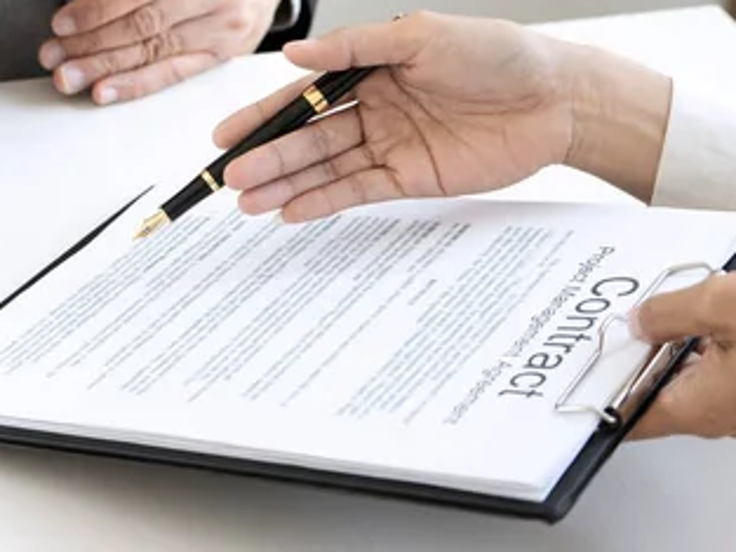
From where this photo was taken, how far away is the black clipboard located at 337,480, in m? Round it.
Depth: 0.84 metres.

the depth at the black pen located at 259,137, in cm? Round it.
Estimated at 99 centimetres.

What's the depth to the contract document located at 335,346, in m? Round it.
Approximately 0.90 metres.

